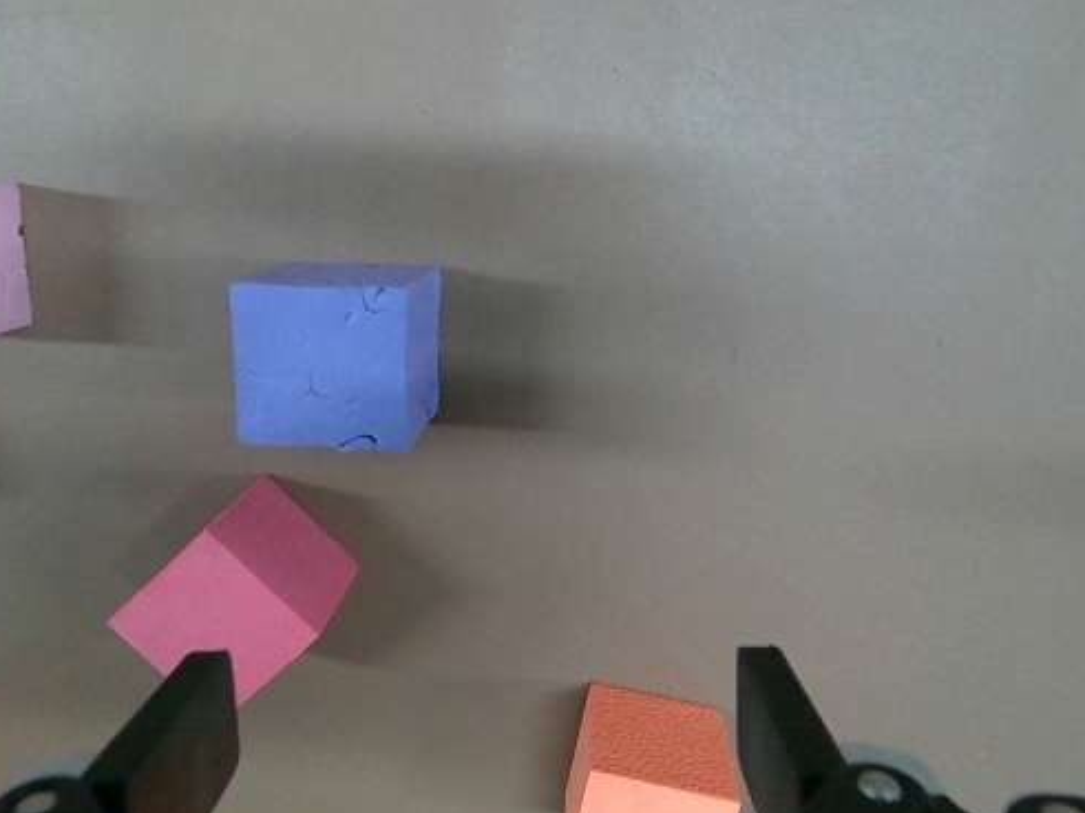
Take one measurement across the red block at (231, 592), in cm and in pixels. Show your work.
Actual size ≈ 5.8 cm
Opposite edges: (187, 548), (296, 657)
Apparent size = √((296 - 187)² + (657 - 548)²) = 154 px
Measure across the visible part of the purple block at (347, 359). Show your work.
Actual size ≈ 7.6 cm
Opposite edges: (235, 359), (438, 359)
Apparent size = 438 - 235 = 203 px
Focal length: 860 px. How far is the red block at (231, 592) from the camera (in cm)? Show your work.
Distance from the camera = focal length × actual size / apparent size = 860 × 5.8 / 154 = 32.4 cm
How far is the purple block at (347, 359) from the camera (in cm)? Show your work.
Distance from the camera = focal length × actual size / apparent size = 860 × 7.6 / 203 = 32.2 cm
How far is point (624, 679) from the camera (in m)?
0.382
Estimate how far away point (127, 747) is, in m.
0.116
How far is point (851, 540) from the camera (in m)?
0.361
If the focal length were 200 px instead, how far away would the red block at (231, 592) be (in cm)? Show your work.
Distance from the camera = focal length × actual size / apparent size = 200 × 5.8 / 154 = 7.5 cm
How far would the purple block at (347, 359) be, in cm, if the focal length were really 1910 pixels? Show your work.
Distance from the camera = focal length × actual size / apparent size = 1910 × 7.6 / 203 = 71.5 cm
